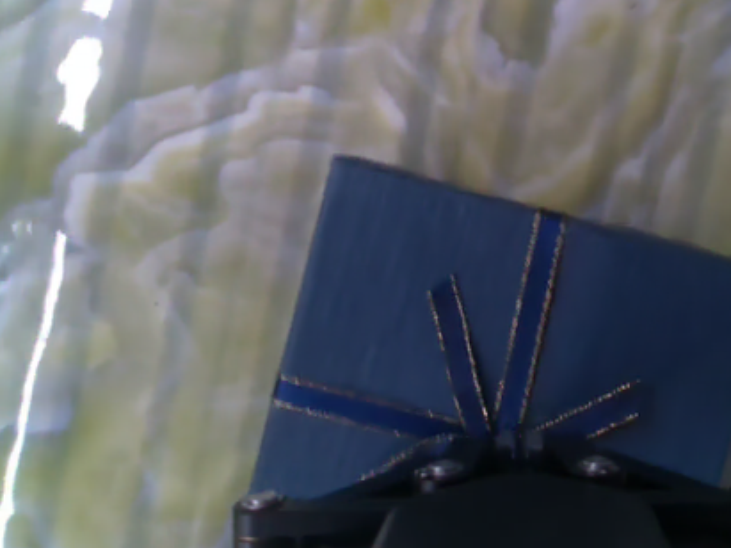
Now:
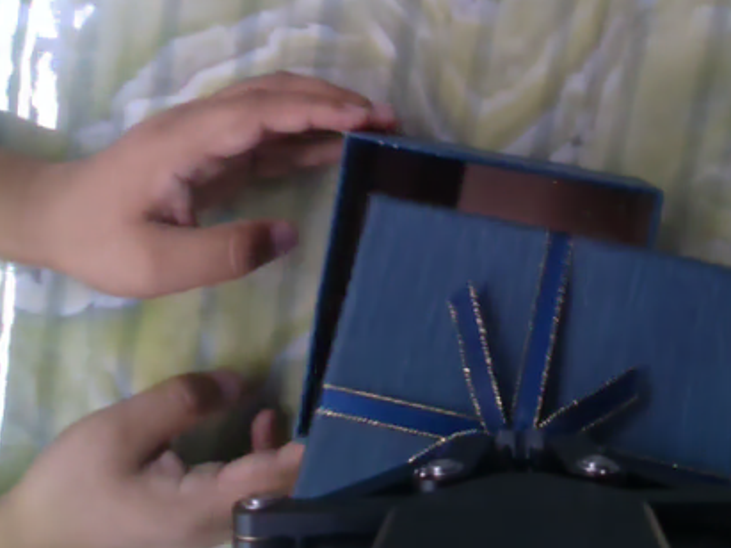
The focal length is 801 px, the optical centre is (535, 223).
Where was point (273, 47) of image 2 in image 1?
[253, 113]
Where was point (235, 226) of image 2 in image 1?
moved
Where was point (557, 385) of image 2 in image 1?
moved
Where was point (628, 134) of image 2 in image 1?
[695, 236]
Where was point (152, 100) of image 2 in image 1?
[101, 175]
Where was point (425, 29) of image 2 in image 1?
[444, 97]
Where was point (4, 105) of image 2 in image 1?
out of view
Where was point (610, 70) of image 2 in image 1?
[674, 154]
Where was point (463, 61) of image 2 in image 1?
[489, 137]
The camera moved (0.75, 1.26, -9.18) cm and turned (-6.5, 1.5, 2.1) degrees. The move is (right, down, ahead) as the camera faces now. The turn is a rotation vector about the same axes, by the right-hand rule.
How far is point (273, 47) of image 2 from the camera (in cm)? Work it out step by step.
Same point in image 1: (253, 113)
Lens distortion: small
With the camera's turn undone = (253, 113) rotated by (6.5, -1.5, -2.1) degrees = (217, 28)
Disparity in x = 217 − 273 = -56 px
Pixels from centre = 217 − 535 = -318 px
Depth = (focal length × move right − pixels from centre × move ahead) ÷ disparity = (801 × 0.75 − (-318) × (-9.18)) ÷ (-56) = (600.75 − 2919.24) ÷ (-56) = -2318.49 ÷ (-56) = 41.4 cm
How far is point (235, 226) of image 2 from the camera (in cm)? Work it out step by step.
Same point in image 1: it moved, so can't triangulate
Estimated depth ≈ 34.0 cm
